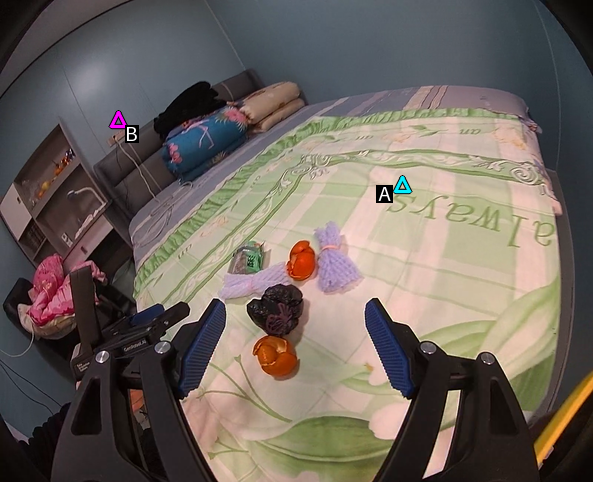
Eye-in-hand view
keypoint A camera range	0.43m
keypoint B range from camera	1.33m
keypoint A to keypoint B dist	2.22m
